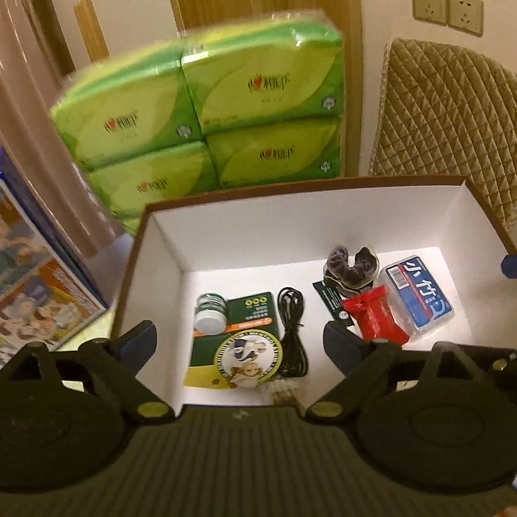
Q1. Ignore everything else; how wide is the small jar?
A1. About 1.3 in.

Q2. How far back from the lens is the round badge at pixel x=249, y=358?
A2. About 10.7 in.

